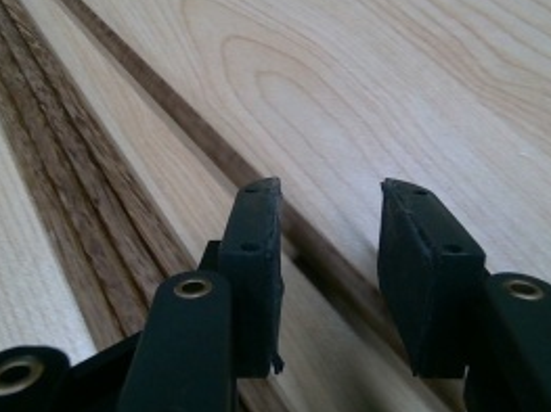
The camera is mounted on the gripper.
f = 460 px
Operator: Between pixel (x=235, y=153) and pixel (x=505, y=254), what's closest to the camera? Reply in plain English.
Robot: Should be pixel (x=505, y=254).
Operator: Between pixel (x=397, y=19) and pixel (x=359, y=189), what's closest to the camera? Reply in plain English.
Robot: Should be pixel (x=359, y=189).
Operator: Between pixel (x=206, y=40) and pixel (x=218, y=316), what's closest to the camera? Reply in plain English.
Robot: Should be pixel (x=218, y=316).
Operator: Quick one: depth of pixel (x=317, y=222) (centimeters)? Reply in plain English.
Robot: Its depth is about 11.7 centimetres.
